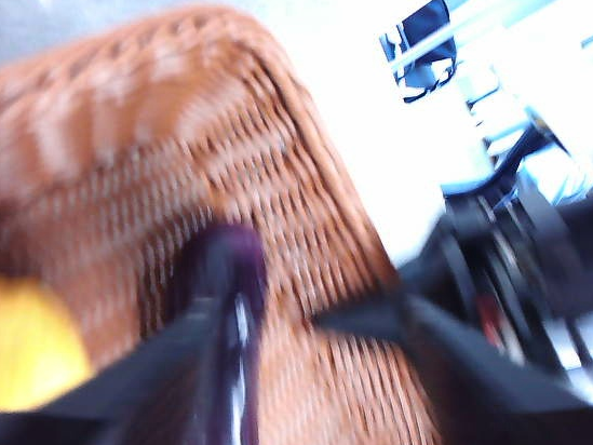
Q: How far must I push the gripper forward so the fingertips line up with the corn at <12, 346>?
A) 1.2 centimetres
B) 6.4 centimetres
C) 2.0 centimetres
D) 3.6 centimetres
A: D) 3.6 centimetres
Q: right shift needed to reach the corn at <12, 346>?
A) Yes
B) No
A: B) No
